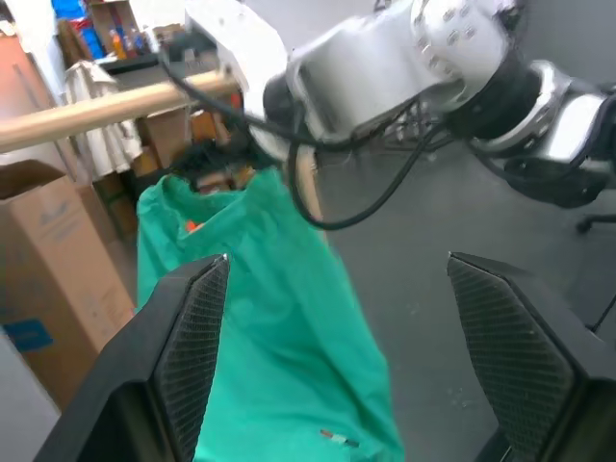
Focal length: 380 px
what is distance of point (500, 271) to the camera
Around 83 millimetres.
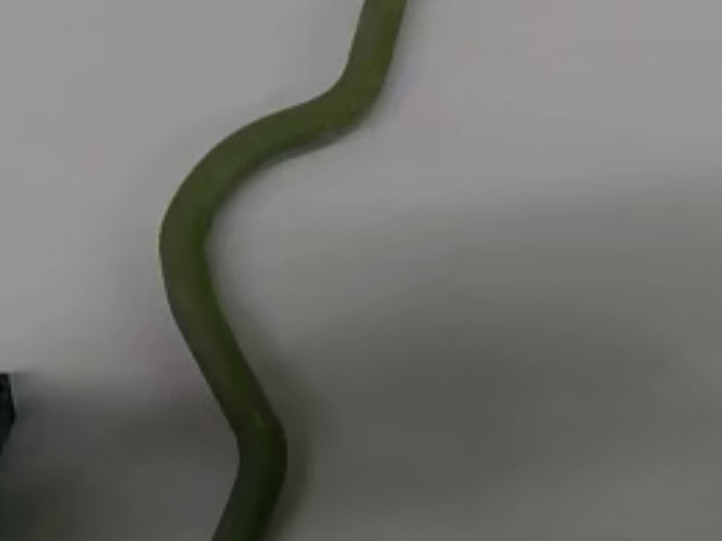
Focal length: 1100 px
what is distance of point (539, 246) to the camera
Around 110 millimetres.
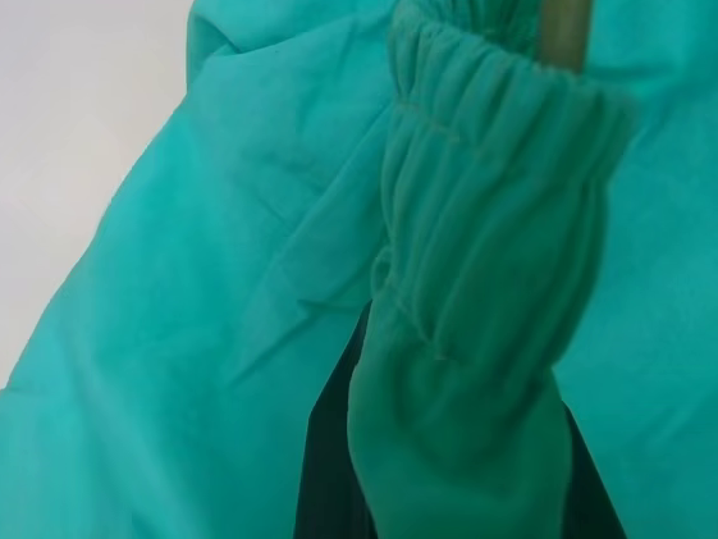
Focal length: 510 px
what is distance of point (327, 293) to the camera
Around 115 millimetres.
